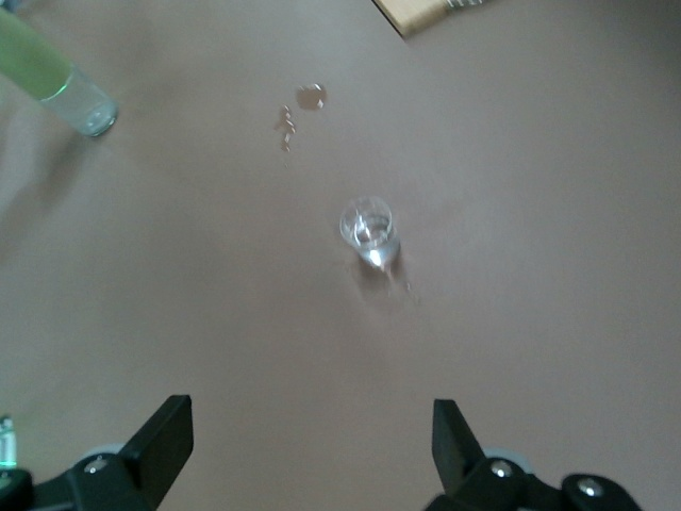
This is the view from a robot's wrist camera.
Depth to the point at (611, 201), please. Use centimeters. 37.1
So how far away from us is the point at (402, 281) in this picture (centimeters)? 40.3
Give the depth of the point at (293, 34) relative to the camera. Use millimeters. 586
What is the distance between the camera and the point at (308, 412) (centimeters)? 38.4
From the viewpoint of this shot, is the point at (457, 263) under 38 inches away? Yes.
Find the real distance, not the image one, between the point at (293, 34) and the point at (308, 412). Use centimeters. 50.8
